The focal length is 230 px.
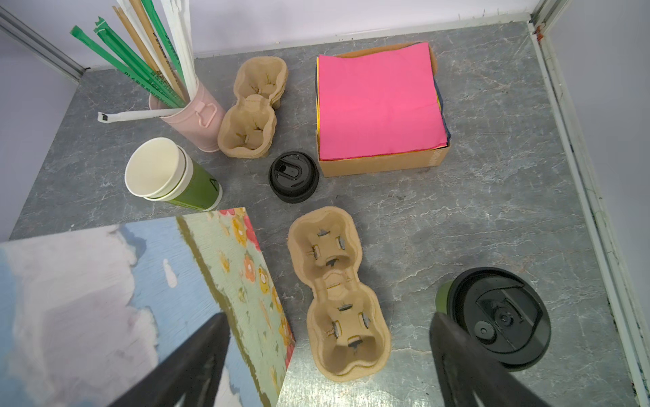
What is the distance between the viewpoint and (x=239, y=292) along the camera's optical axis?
23.7cm

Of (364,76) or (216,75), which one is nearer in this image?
(364,76)

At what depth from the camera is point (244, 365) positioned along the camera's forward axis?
0.661ft

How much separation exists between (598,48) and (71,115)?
44.73 inches

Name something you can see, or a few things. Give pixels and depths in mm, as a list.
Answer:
- takeout coffee (493,317): 219 mm
- two-cup pulp carrier (338,292): 322 mm
- pink straw holder (190,116): 388 mm

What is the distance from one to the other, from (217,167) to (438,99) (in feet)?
1.422

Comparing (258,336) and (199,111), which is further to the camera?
(199,111)

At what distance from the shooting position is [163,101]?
0.406 metres

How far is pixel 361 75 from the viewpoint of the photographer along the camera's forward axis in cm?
41.3

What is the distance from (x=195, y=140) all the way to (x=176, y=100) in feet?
0.229

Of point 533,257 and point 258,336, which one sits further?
point 533,257

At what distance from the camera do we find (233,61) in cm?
55.6

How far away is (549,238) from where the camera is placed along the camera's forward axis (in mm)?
337

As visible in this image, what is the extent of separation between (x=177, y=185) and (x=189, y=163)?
0.037 metres

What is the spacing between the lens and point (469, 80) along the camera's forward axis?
436 mm

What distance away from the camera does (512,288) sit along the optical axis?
22.2 centimetres

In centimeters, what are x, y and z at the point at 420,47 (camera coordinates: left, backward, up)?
(-16.3, -40.7, 24.7)

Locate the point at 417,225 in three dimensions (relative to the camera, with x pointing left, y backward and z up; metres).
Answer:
(-0.145, -0.373, -0.044)
